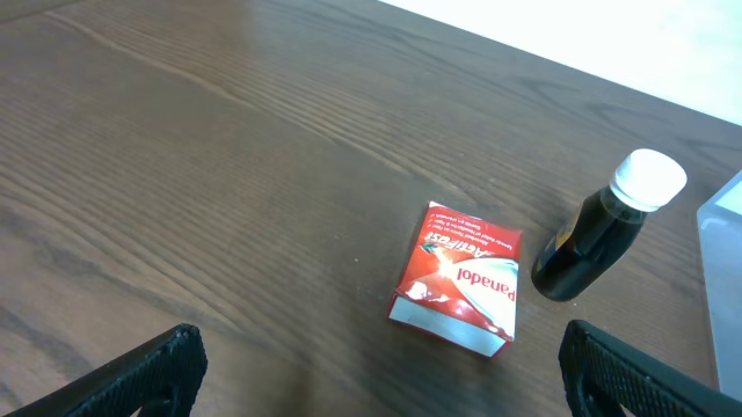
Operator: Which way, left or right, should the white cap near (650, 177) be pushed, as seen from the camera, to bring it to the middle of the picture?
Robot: Left
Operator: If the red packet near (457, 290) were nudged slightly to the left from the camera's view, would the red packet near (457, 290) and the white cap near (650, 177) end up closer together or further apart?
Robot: Further apart
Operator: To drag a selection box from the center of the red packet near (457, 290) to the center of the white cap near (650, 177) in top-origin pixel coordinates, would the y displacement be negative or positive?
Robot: Negative
